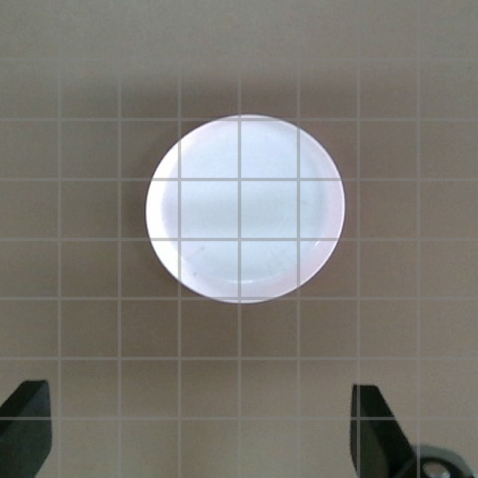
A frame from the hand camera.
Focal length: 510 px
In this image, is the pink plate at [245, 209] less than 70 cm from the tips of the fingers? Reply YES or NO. YES
